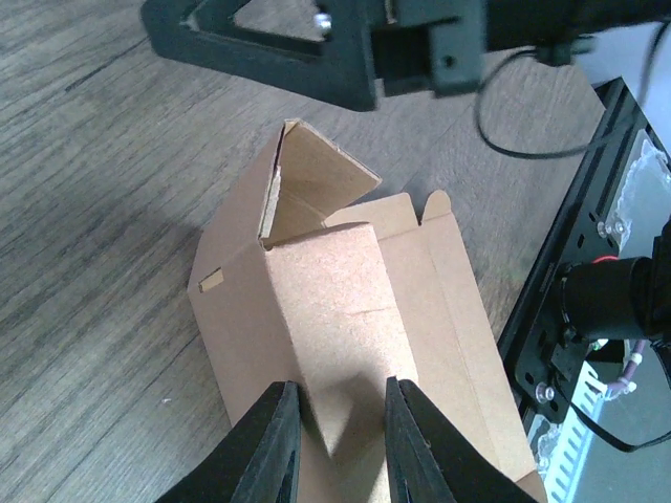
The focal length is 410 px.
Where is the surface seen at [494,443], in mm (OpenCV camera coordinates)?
(107, 131, 282)

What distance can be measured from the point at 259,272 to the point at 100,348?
0.430ft

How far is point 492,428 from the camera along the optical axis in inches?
11.16

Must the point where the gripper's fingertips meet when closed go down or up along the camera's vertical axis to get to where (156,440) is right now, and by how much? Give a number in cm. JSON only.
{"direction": "down", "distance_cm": 5.1}

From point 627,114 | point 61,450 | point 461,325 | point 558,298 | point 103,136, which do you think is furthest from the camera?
point 627,114

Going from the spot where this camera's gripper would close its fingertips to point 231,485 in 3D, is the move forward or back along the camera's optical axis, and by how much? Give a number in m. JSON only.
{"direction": "back", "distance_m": 0.042}

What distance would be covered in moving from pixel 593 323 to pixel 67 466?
34.4cm

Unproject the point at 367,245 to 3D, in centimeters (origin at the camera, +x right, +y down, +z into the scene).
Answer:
(0.7, -0.2, 10.0)

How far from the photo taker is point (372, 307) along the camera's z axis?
0.317 feet

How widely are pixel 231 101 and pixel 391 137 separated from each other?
0.114m

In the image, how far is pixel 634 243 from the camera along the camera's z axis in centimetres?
43.8

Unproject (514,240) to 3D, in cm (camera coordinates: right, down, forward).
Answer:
(14.6, -1.2, 34.2)

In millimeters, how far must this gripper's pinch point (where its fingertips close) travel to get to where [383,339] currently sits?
18

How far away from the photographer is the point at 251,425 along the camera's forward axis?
0.069m

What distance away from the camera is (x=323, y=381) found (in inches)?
3.44

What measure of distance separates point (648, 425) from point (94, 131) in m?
0.516

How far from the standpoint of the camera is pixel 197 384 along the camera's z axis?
0.658 ft

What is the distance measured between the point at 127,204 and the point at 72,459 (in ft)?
0.374

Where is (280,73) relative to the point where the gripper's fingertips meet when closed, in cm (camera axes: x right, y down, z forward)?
(-1.9, -9.0, 3.1)

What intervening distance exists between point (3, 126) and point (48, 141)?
1.7 centimetres

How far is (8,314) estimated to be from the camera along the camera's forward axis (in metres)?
0.168

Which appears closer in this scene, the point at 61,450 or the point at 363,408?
the point at 363,408

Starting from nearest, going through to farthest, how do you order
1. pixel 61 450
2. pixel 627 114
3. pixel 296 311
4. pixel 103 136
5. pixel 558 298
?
pixel 296 311 → pixel 61 450 → pixel 103 136 → pixel 558 298 → pixel 627 114

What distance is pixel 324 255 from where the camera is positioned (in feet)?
0.308

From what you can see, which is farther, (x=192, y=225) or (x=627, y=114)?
(x=627, y=114)

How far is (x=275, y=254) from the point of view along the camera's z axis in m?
0.089

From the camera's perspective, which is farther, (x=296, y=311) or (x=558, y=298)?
(x=558, y=298)
